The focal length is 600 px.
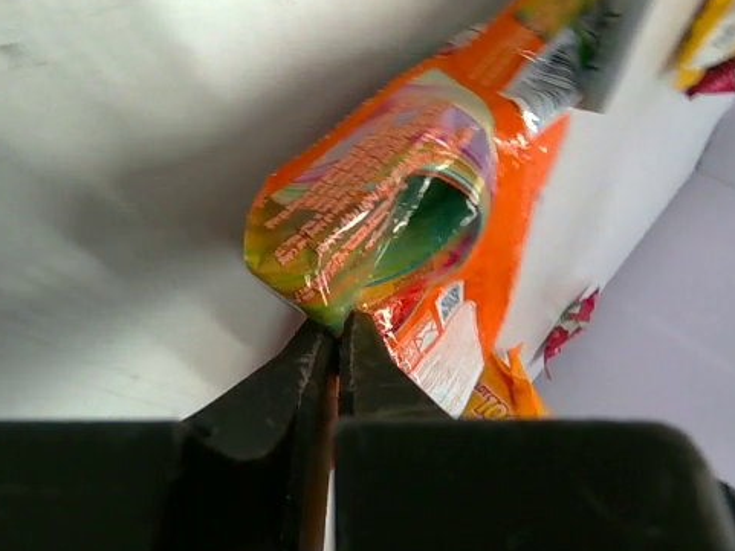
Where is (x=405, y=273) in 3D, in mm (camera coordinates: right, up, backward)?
(9, 0, -142)

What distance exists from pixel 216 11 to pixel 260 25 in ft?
0.039

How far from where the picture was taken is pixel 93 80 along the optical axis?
0.100 meters

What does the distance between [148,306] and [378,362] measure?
2.58 inches

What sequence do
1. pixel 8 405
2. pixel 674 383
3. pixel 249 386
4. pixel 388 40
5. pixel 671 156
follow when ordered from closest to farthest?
pixel 249 386
pixel 8 405
pixel 388 40
pixel 671 156
pixel 674 383

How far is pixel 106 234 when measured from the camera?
12.1cm

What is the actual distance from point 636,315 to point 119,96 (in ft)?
2.835

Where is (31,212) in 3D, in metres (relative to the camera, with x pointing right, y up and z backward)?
(-0.060, 0.011, -0.105)

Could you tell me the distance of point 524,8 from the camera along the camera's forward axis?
0.166 metres

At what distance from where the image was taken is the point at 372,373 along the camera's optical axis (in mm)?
101

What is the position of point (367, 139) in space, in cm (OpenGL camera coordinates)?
(0.0, 3.0, -13.3)

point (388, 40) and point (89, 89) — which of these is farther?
point (388, 40)

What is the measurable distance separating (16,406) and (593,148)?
0.339 meters

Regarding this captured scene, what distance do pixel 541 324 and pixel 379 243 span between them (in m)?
0.494

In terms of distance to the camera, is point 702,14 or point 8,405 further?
point 702,14

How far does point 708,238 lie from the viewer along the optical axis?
867 mm

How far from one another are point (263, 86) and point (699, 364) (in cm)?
84.5

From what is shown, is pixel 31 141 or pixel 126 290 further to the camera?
pixel 126 290

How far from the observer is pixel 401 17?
15.2 centimetres

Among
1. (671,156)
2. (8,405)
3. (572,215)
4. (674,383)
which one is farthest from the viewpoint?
(674,383)

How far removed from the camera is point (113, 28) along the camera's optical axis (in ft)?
0.318

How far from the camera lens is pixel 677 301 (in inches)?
33.30

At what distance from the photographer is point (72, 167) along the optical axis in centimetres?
10.6
